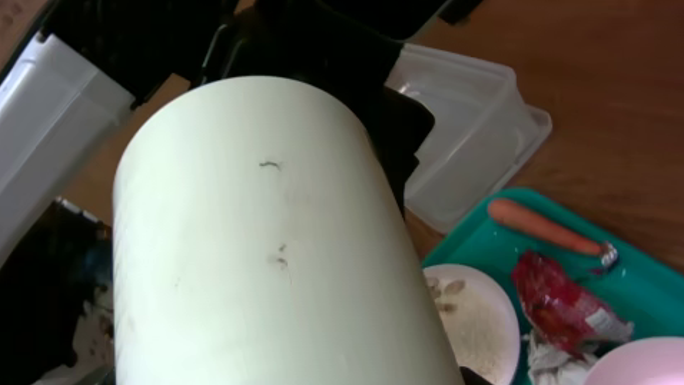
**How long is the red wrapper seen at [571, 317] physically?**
It's about 97 millimetres long.

